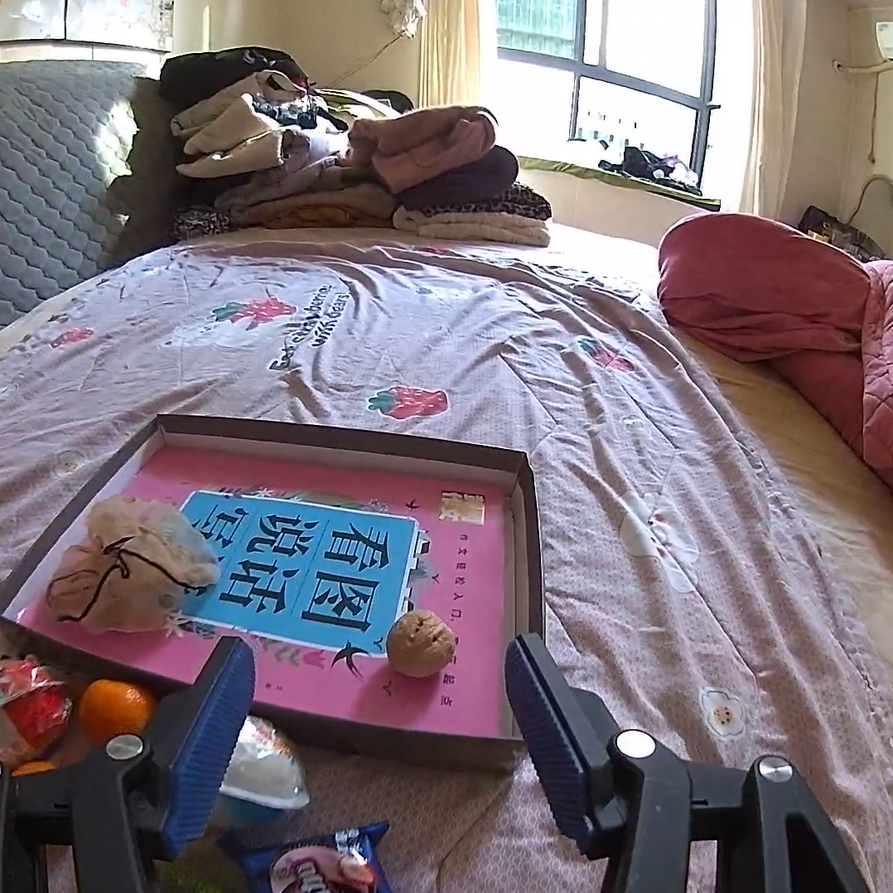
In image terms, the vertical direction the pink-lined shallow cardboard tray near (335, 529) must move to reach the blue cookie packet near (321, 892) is down.
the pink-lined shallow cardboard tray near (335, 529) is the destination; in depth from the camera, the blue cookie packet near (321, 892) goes farther
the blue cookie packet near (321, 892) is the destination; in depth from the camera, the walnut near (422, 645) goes closer
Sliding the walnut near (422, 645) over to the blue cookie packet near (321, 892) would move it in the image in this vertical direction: down.
